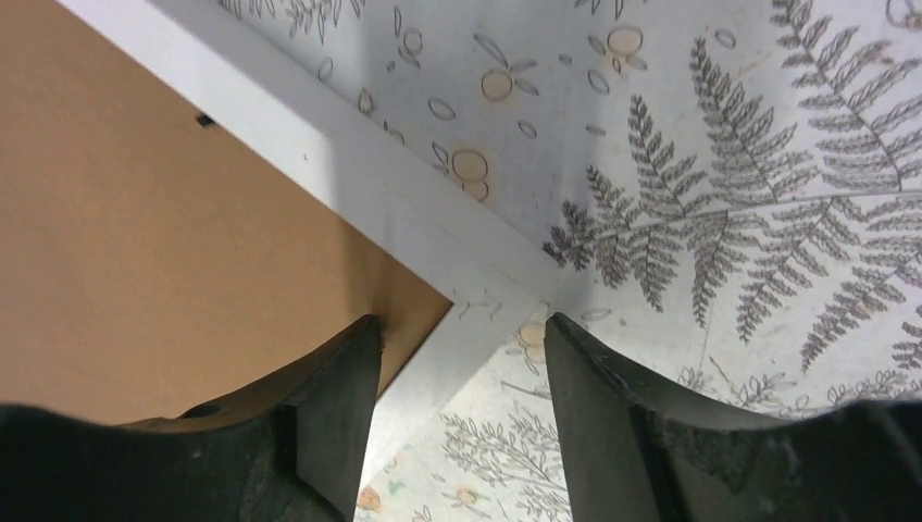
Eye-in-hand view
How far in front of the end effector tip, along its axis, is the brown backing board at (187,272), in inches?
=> 1.1 in
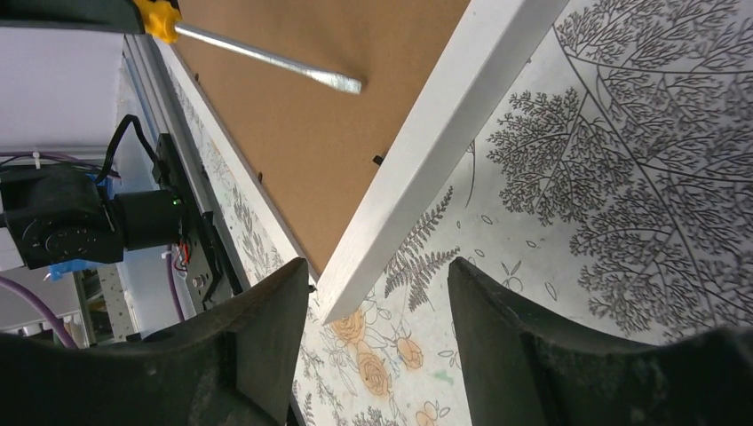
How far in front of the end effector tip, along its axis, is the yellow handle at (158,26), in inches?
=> 3.8 in
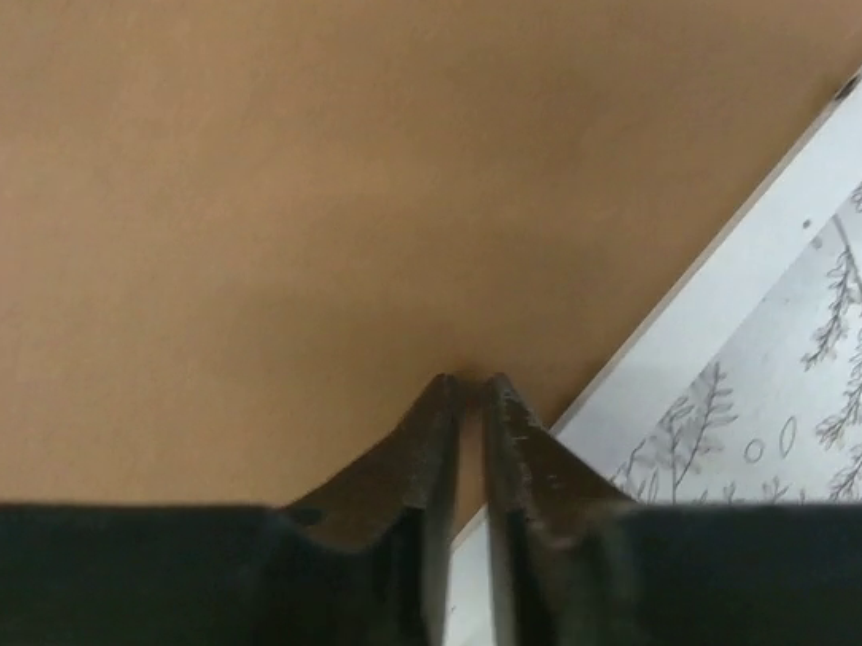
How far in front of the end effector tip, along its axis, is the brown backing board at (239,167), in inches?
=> 1.1 in
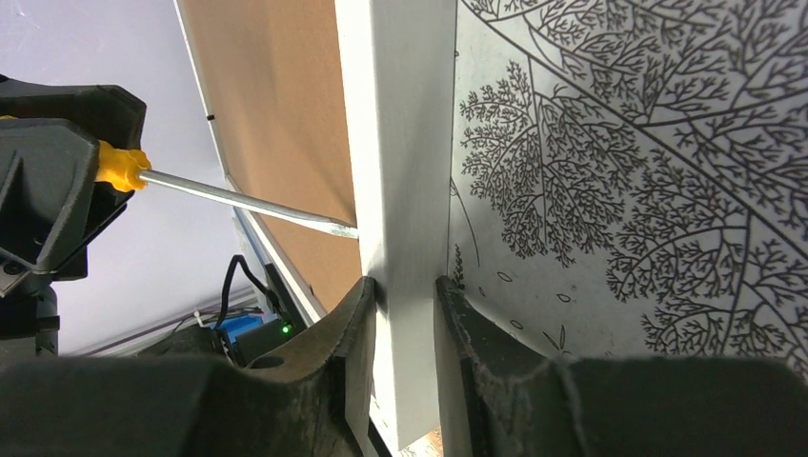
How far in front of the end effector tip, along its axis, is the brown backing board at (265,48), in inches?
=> 4.4 in
